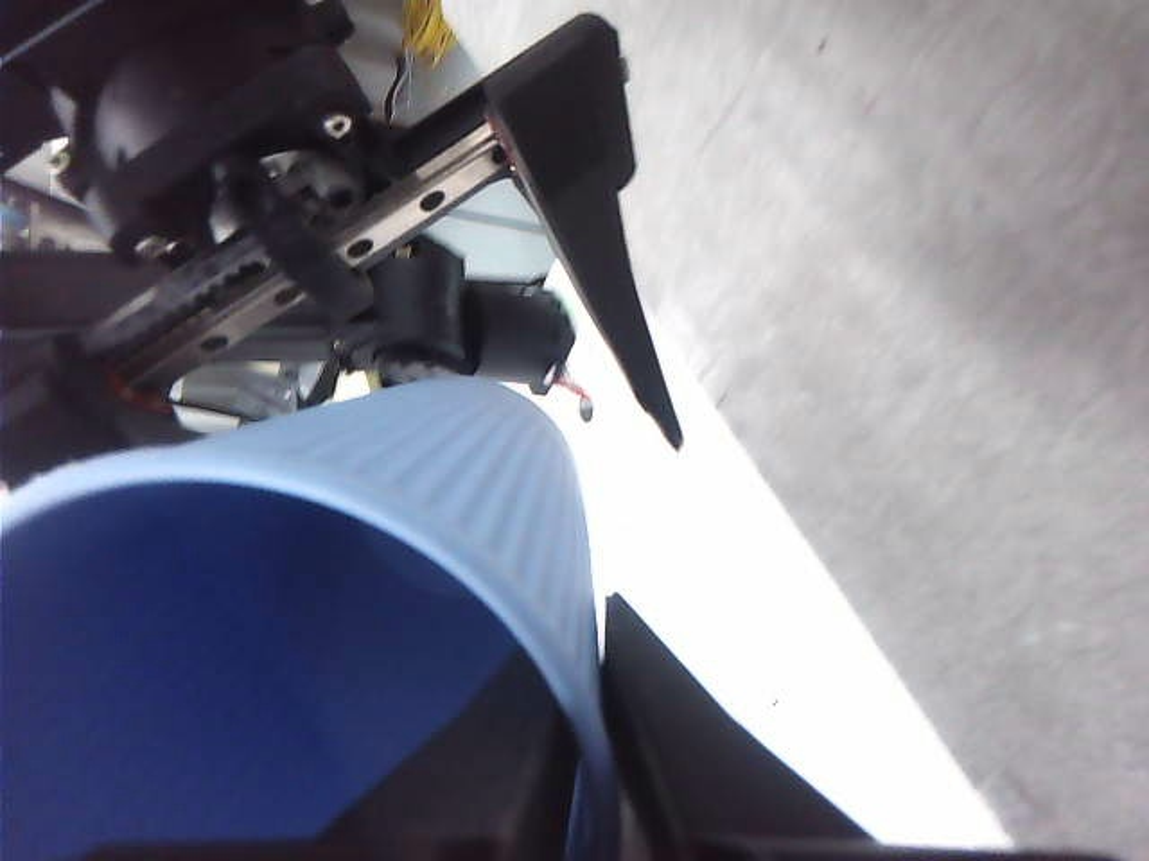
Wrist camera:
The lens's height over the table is 259 mm.
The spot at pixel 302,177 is 218 mm above the table.
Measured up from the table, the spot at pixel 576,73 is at 176 mm.
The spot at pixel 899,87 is 0 mm above the table.
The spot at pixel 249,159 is 229 mm above the table.
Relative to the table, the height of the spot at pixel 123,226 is 251 mm.
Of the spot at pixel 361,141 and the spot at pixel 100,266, the spot at pixel 100,266 is higher.
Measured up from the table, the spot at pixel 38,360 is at 265 mm.
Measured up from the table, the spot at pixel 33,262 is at 271 mm.
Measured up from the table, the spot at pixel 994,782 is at 0 mm.
